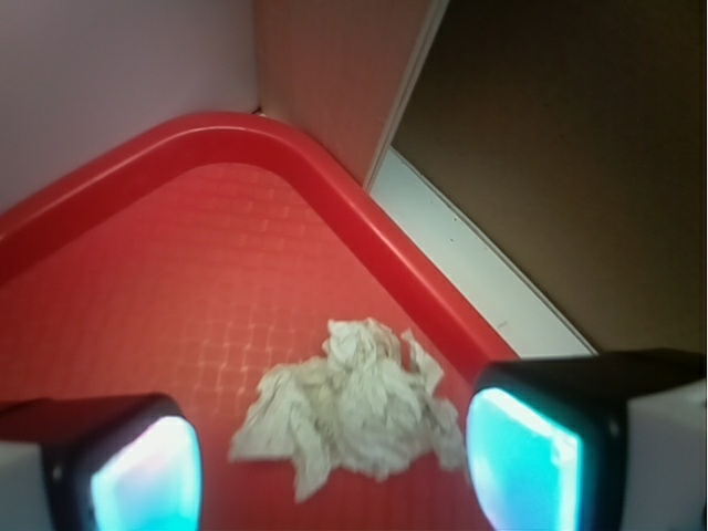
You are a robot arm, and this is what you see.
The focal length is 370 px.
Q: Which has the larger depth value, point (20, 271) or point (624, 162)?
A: Point (20, 271)
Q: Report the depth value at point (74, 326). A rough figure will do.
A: Roughly 140 mm
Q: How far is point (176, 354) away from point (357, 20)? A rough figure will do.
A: Roughly 135 mm
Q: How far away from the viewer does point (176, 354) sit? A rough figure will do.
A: Roughly 142 mm
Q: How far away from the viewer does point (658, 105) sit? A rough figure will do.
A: Roughly 94 mm
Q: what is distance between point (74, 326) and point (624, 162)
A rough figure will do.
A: Roughly 209 mm
